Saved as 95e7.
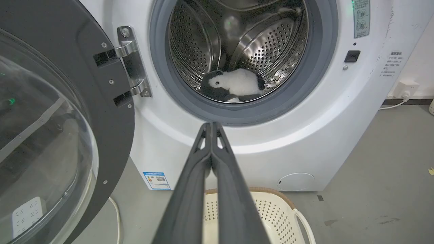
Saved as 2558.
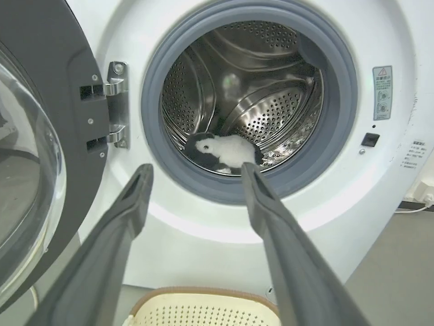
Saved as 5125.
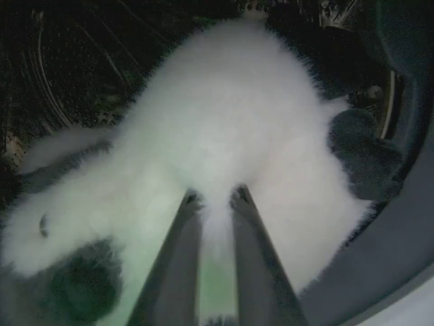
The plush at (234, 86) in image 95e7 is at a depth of 55 cm.
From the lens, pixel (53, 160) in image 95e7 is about 26 cm away.
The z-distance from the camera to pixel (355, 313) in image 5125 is 19 cm.
